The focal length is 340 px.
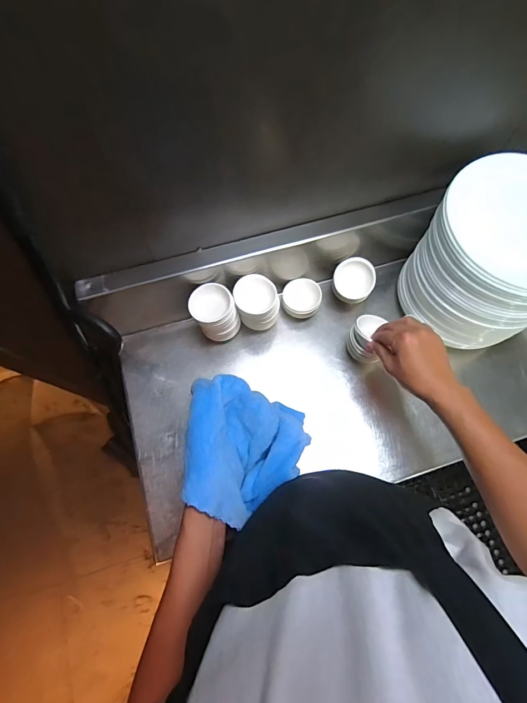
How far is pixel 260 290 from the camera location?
582 mm

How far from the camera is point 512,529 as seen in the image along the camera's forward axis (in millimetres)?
386

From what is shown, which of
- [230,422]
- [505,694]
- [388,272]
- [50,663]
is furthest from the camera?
[50,663]

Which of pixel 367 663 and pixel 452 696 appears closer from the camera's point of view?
pixel 452 696

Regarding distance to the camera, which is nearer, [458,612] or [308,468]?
[458,612]

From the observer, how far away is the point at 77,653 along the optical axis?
116.2 centimetres

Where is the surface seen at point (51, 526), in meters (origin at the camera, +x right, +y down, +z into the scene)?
(-0.727, 0.599, 1.177)

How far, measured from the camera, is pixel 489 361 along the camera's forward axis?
656 millimetres

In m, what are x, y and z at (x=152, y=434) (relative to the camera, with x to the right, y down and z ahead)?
(-0.193, 0.145, 0.599)

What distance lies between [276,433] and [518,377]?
19.25 inches

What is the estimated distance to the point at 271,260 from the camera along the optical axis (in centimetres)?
66.7

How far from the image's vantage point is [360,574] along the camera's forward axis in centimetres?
26.6

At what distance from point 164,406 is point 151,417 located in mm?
29

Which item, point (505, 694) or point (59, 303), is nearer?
point (505, 694)

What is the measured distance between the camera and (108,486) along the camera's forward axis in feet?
4.165

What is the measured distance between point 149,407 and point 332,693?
19.22 inches

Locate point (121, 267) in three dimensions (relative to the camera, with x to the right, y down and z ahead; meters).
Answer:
(-0.242, -0.144, 0.587)

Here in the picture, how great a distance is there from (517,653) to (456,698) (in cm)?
4.4

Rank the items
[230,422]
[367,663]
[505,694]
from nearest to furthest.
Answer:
[505,694]
[367,663]
[230,422]

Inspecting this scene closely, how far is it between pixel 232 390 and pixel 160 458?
0.209 meters

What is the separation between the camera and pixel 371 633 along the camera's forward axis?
0.224m

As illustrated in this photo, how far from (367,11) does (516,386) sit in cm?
83.0

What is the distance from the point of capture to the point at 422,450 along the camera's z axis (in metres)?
0.589
